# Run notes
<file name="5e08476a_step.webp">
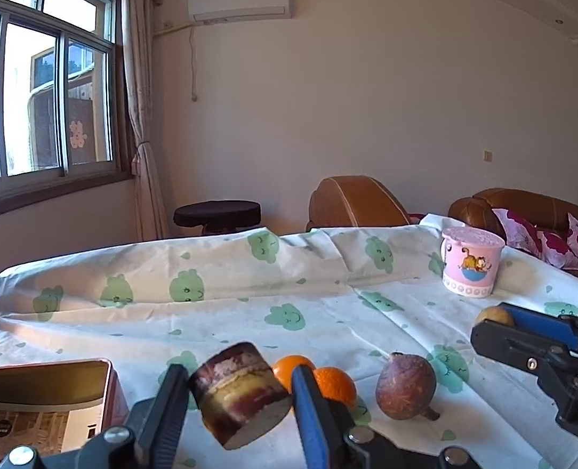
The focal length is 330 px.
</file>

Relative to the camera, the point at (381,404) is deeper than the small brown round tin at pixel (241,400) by 10.6 centimetres.
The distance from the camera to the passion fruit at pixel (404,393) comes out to 18.8 centimetres.
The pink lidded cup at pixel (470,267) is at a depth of 41.4 centimetres.
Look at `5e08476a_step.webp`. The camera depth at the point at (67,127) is 147.2 centimetres.
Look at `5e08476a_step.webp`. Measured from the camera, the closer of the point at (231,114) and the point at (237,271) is the point at (237,271).
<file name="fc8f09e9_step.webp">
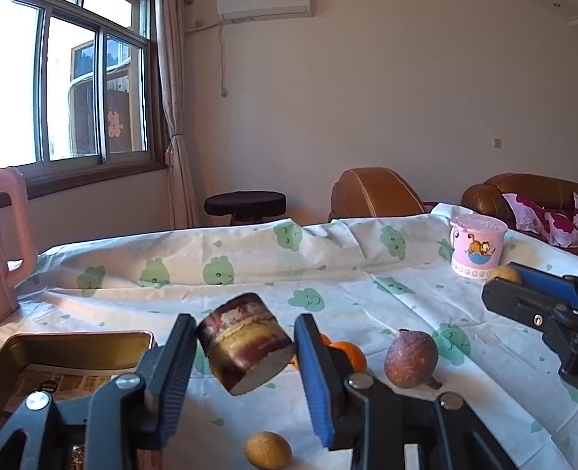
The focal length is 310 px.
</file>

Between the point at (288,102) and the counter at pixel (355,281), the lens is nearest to the counter at pixel (355,281).
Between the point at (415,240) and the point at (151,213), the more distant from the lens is the point at (151,213).
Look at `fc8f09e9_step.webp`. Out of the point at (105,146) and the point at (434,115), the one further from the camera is the point at (434,115).
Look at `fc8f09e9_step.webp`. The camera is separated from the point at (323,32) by 221.6 centimetres.
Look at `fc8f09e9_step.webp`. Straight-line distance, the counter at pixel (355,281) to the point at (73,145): 169.3 centimetres.
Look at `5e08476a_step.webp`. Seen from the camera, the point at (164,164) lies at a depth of 244.2 centimetres.
